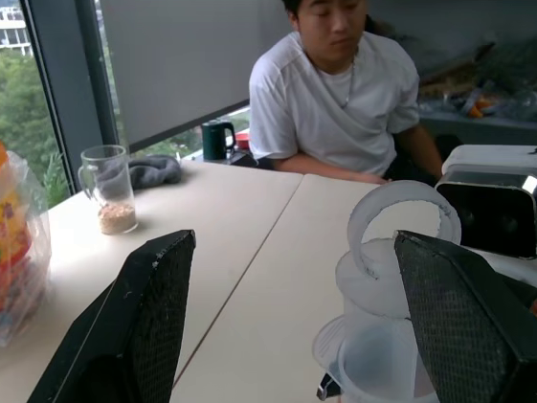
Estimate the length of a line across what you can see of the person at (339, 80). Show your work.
True size ≈ 45.0 cm
Endpoints: (252, 70), (417, 90)
Size in pixels = √((417 - 252)² + (90 - 70)²) = 166 px
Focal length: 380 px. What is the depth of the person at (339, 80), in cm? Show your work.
Distance from the camera = focal length · true size / size in pixels = 380 · 45.0 / 166 = 103.0 cm
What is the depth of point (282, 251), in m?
0.533
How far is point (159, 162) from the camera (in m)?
0.744
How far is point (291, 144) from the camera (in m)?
1.017
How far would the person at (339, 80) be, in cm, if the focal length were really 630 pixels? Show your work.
Distance from the camera = focal length · true size / size in pixels = 630 · 45.0 / 166 = 170.8 cm
